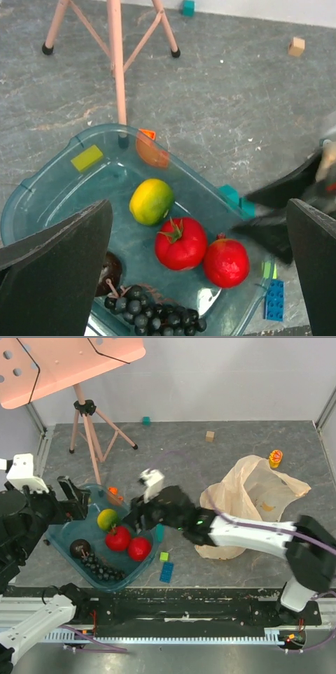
| approach-axis distance from the gripper tips to the tray at (62, 185) | 0.22 m |
| the tray at (62, 185) left/right of gripper | left |
